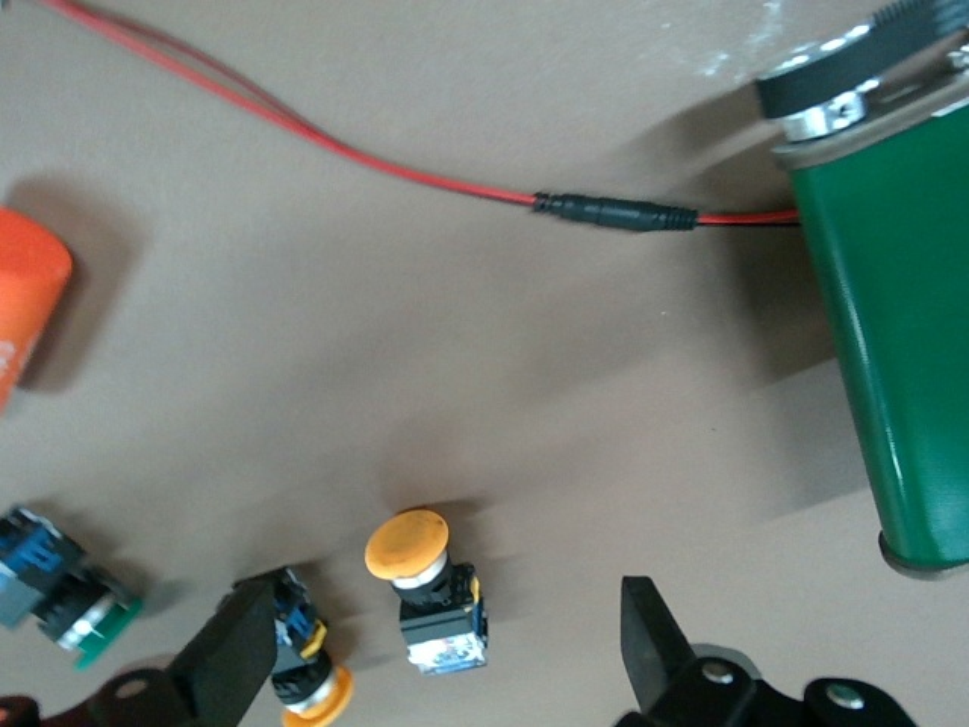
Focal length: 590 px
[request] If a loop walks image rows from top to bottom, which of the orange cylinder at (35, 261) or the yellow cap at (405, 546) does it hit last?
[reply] the yellow cap
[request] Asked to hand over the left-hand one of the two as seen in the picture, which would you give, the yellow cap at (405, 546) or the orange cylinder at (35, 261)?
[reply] the orange cylinder
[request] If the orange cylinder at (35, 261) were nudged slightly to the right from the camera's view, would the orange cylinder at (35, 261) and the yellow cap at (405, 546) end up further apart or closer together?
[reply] closer together
